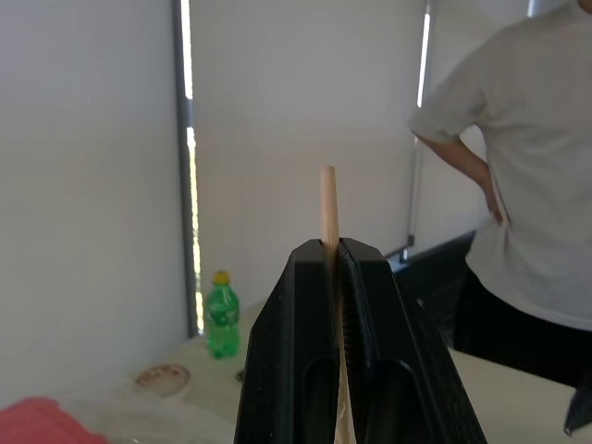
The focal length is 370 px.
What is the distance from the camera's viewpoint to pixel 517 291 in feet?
2.90

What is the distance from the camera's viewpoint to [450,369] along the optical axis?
6.1cm

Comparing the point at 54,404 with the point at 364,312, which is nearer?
the point at 364,312

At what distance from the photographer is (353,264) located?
7.9cm

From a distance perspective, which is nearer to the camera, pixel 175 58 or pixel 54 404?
pixel 54 404

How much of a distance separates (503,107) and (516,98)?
3.1 centimetres

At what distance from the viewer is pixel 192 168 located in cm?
96.2

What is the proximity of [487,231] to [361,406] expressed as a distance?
3.364ft

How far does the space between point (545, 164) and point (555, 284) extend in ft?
0.93

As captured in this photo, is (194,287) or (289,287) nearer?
(289,287)

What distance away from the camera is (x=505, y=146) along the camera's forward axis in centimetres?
86.5

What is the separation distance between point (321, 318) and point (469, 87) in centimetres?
96.2

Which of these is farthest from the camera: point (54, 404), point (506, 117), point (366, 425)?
point (506, 117)

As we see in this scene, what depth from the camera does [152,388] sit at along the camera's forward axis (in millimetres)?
574

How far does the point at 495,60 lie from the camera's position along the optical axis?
836 mm

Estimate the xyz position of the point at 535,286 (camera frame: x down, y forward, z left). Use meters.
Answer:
(0.151, 0.864, -0.571)

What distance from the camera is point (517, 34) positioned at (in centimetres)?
81.6

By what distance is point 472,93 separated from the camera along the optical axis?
0.86 meters

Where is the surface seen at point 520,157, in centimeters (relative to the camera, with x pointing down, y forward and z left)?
(-15.4, 85.0, -52.6)

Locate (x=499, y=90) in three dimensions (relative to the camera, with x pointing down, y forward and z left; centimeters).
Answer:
(-30.8, 83.4, -47.0)

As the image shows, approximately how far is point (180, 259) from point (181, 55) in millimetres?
515

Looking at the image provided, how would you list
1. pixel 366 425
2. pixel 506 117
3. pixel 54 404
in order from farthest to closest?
pixel 506 117
pixel 54 404
pixel 366 425

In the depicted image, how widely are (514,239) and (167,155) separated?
871 millimetres
